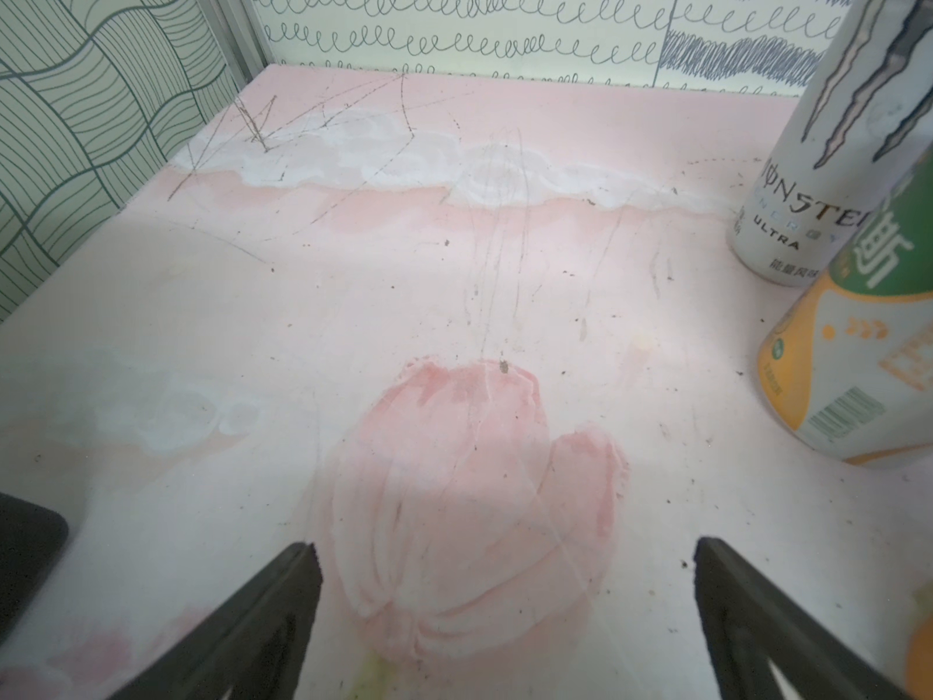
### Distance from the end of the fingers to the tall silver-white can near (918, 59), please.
0.197 meters

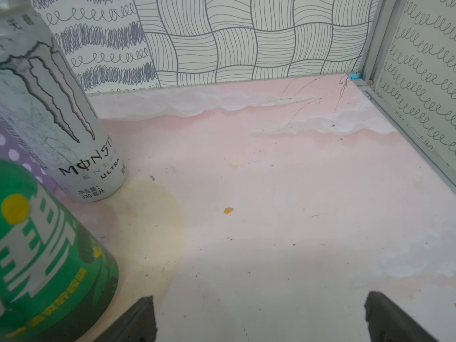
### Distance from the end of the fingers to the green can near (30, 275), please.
0.107 meters

